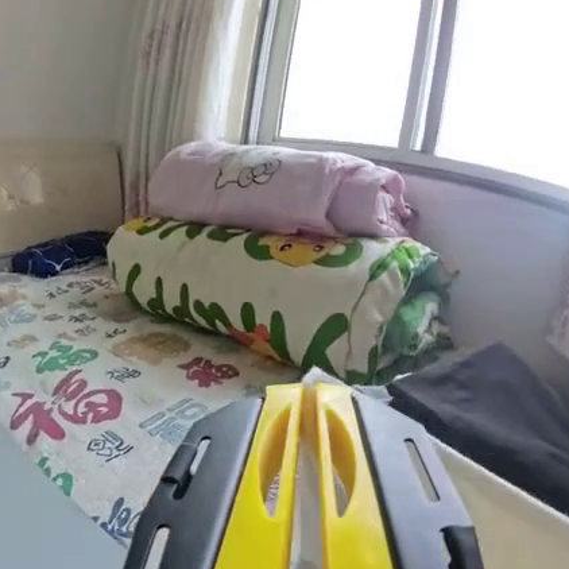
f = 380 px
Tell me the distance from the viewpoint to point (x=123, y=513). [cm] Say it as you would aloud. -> forty-six centimetres
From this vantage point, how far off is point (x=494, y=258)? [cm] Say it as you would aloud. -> one hundred twenty-four centimetres
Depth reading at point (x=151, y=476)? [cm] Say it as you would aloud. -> fifty-four centimetres
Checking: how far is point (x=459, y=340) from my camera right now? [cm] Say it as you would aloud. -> one hundred thirty-four centimetres
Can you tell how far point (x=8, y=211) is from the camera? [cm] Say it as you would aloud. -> one hundred ninety centimetres
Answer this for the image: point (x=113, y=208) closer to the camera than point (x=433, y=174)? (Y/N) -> N
